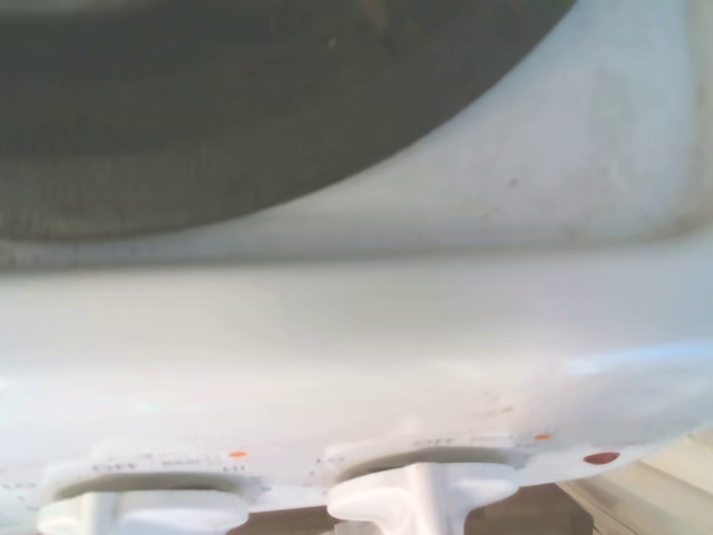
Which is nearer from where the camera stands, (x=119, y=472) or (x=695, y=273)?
(x=695, y=273)

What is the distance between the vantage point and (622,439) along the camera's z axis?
0.168 metres

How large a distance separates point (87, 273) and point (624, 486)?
329 mm

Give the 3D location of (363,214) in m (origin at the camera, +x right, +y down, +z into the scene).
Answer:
(0.000, -0.011, 0.126)

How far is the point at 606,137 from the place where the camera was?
5.19 inches

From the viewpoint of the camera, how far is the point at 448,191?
5.05 inches

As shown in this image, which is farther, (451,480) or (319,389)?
(451,480)

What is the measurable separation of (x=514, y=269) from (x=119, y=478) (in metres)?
0.099

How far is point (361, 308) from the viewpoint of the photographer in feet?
0.390

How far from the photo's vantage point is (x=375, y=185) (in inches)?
4.97

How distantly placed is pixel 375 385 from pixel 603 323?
0.044 metres

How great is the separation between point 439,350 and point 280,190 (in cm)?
4.1

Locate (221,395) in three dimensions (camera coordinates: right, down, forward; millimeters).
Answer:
(-26, 22, 121)

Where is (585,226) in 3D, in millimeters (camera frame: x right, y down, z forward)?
(43, -9, 132)

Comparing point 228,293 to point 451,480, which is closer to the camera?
point 228,293

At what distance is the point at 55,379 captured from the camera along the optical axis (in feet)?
0.375

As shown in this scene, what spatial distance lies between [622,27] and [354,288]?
7.4 centimetres

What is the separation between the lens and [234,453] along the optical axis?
145 mm

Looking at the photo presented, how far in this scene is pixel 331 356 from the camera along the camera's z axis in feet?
0.392

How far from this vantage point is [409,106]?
12.2cm
